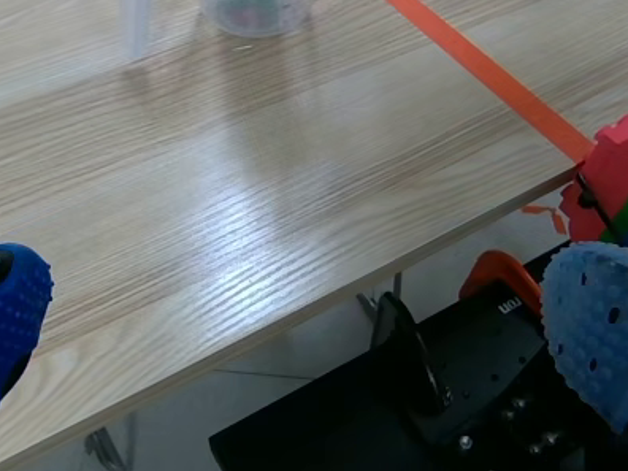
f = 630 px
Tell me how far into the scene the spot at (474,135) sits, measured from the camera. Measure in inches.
14.4 in

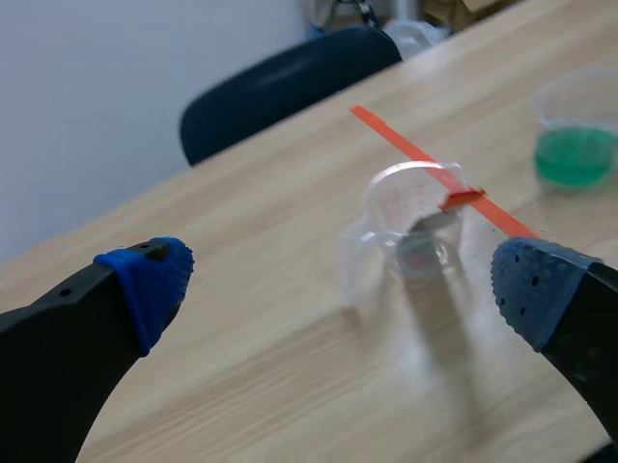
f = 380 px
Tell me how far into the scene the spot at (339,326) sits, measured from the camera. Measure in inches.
14.7 in

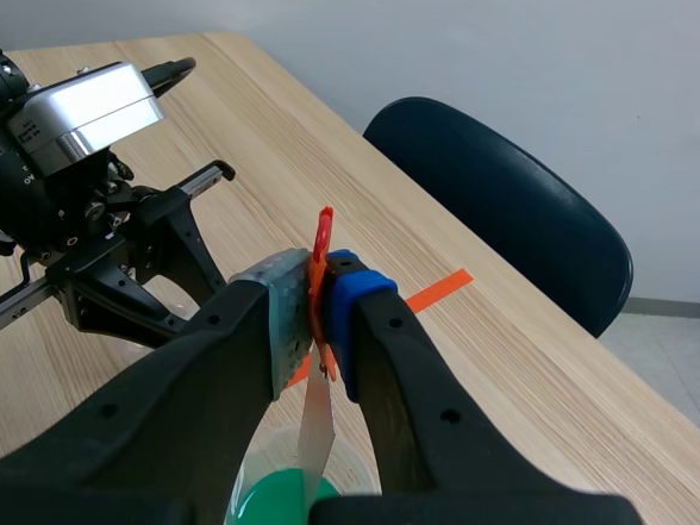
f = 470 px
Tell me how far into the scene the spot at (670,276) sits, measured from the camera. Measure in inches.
55.2 in

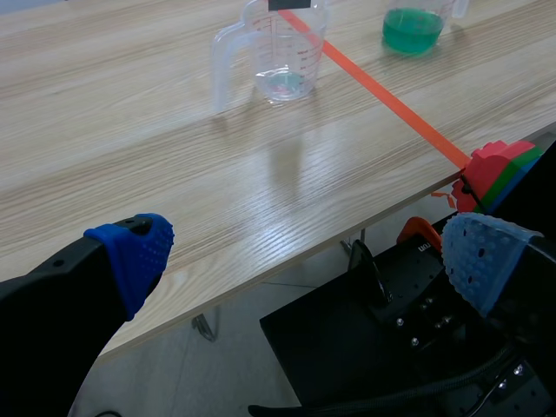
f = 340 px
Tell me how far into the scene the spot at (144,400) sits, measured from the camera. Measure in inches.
33.3 in

